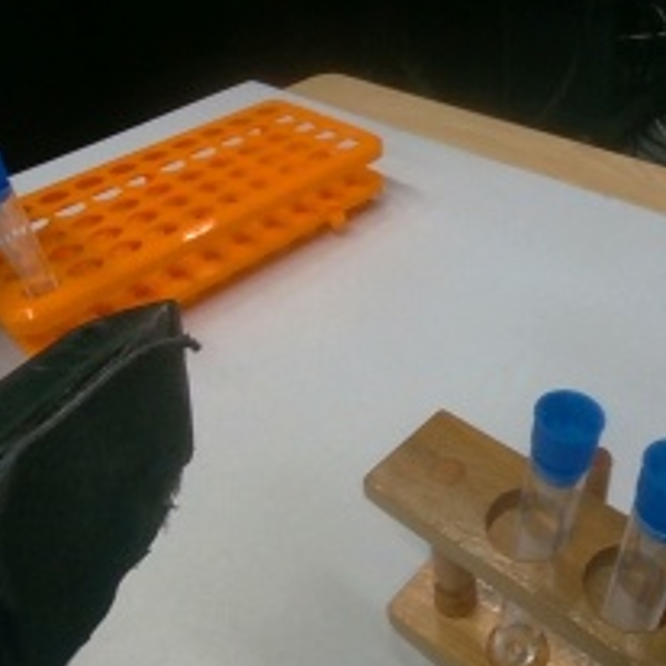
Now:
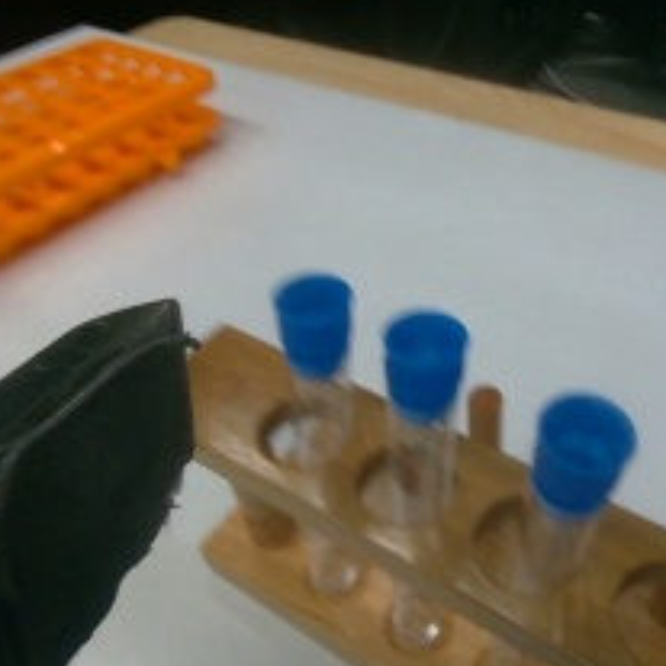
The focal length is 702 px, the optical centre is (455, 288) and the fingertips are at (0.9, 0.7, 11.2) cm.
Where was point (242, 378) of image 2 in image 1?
[464, 465]
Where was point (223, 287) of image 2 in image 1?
[391, 350]
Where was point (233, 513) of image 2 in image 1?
[422, 578]
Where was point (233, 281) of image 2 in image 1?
[399, 344]
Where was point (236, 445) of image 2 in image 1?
[442, 519]
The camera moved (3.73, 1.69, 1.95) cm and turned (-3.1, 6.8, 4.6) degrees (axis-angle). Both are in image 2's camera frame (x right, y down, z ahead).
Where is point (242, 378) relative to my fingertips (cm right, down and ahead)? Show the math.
In image 1: (464, 465)
Lens distortion: small
Without the rotation = (464, 465) rotated by (3.1, -6.8, -4.6) degrees = (393, 428)
Parallax in x = 393 - 242 = 151 px
Pixels from centre = 393 - 455 = -62 px
Depth = (focal length * move right - pixels from centre * move ahead) / parallax = (702 * 3.73 - (-62) * 1.95) / 151 = (2618.46 - (-120.9)) / 151 = 2739.36 / 151 = 18.1 cm
Right of the camera = (x - centre x) * depth / focal length = (242 - 455) * 18.1 / 702 = -5.5 cm
Down from the camera = (y - centre y) * depth / focal length = (378 - 288) * 18.1 / 702 = 2.3 cm
From the fingertips = (right, down, depth) - fingertips = (-5.5, 2.3, 18.1) - (0.9, 0.7, 11.2) = (-6.4, 1.6, 6.9) cm
If I closed now, would that point be between the fingertips? no
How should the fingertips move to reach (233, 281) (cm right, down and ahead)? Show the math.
In image 1: (399, 344)
Lens distortion: small
Without the rotation = (399, 344) rotated by (3.1, -6.8, -4.6) degrees = (318, 314)
Parallax in x = 318 - 233 = 85 px
Pixels from centre = 318 - 455 = -137 px
Depth = (focal length * move right - pixels from centre * move ahead) / parallax = (702 * 3.73 - (-137) * 1.95) / 85 = (2618.46 - (-267.15)) / 85 = 2885.61 / 85 = 33.9 cm
Right of the camera = (x - centre x) * depth / focal length = (233 - 455) * 33.9 / 702 = -10.7 cm
Down from the camera = (y - centre y) * depth / focal length = (281 - 288) * 33.9 / 702 = -0.3 cm
From the fingertips = (right, down, depth) - fingertips = (-10.7, -0.3, 33.9) - (0.9, 0.7, 11.2) = (-11.6, -1.0, 22.7) cm
If I closed now, would that point be between the fingertips? no
